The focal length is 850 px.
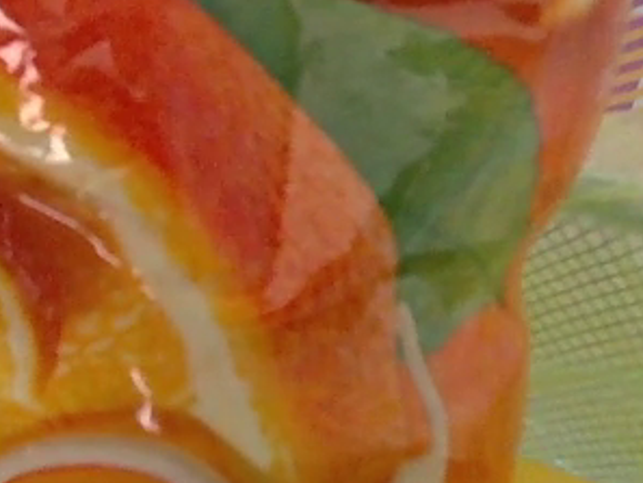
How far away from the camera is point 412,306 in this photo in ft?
0.21

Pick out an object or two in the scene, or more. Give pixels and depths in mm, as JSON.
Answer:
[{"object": "orange bottle", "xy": [224, 172], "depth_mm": 58}]

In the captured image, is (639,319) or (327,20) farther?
(639,319)

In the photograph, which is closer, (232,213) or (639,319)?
(232,213)

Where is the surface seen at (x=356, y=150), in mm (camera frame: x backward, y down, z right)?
(-63, -7, 2)

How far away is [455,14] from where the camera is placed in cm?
6.4

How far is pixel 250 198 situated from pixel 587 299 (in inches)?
4.95

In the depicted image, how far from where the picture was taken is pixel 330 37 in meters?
0.06

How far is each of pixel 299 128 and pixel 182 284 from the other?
0.01 metres

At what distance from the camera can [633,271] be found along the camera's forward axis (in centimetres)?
16.2

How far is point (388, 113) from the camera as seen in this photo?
64 mm

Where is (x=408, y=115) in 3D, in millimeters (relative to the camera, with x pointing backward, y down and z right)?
(-65, -9, 6)

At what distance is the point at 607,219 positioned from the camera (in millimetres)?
161

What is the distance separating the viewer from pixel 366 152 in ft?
0.21

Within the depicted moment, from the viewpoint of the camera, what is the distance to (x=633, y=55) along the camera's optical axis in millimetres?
400

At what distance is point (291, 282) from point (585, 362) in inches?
5.26
